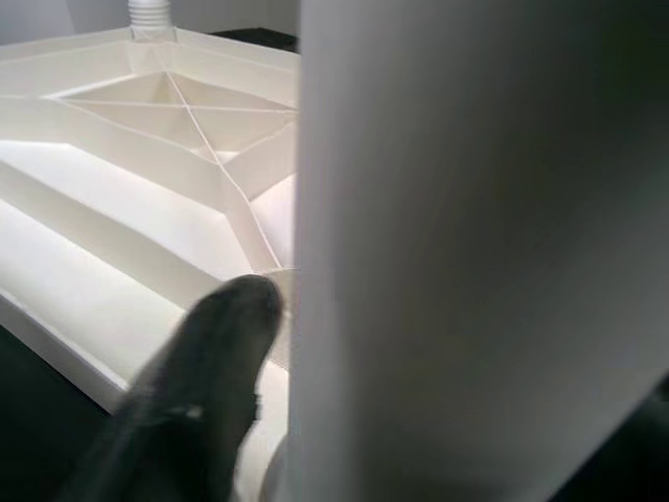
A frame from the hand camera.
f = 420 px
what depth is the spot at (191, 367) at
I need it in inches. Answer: 2.4 in
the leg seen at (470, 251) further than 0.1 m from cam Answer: no
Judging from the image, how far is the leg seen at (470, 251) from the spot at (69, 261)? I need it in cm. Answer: 19.1 cm
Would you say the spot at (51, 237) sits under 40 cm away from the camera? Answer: yes
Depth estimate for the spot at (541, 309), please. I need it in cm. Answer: 5.4 cm
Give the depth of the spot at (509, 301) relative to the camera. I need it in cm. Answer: 5.3 cm
